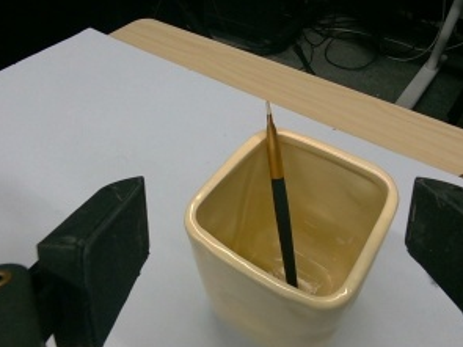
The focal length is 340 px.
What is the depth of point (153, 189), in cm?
30.6
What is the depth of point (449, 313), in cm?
22.8
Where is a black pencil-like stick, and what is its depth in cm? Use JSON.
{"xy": [281, 206], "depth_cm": 18.9}
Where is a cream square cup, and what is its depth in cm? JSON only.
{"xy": [341, 190], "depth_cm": 19.2}
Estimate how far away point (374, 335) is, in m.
0.221
